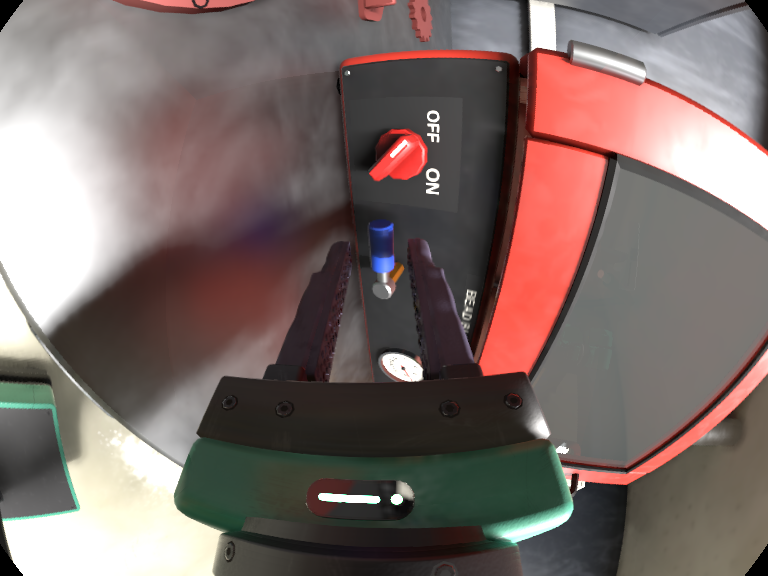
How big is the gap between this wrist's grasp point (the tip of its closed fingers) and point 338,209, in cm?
6.9

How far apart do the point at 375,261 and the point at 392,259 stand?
0.037 feet

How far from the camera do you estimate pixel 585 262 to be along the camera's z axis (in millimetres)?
131

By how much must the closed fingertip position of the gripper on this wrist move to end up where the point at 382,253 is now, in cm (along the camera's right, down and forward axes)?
(0.2, 0.0, 0.7)

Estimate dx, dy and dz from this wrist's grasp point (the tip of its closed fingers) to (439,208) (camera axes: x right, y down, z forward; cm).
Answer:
(4.0, -3.2, 1.2)

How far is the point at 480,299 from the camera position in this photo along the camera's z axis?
20.8 cm

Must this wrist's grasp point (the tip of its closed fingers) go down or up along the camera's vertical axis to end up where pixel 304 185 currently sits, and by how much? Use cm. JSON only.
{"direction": "up", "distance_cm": 4.5}

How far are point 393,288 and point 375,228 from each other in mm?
50

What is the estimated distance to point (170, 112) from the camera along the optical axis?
7.3 centimetres

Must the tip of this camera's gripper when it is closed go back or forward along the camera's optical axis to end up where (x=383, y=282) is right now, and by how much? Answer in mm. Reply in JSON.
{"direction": "forward", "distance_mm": 26}

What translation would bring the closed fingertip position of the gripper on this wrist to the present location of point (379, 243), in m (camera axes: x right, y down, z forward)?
(0.000, -0.006, 0.003)

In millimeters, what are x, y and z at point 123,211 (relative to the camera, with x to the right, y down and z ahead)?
(-99, -29, 70)

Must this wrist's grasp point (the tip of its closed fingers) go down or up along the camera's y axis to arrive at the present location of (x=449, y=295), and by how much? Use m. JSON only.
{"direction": "down", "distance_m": 0.025}

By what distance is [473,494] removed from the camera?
1.49 inches

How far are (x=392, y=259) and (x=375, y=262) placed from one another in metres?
0.011

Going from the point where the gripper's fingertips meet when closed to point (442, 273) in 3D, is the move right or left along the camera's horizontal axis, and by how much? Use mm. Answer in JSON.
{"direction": "right", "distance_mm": 29}

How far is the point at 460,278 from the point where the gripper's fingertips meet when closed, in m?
0.072

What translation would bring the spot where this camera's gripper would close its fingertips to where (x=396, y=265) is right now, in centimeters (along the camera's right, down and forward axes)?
(1.2, 0.4, 4.7)

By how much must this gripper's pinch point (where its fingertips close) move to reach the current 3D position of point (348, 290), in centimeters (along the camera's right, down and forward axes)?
(-3.0, 2.4, 9.2)

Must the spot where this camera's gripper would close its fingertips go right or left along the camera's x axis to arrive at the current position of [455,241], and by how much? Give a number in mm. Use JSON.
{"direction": "right", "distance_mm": 53}
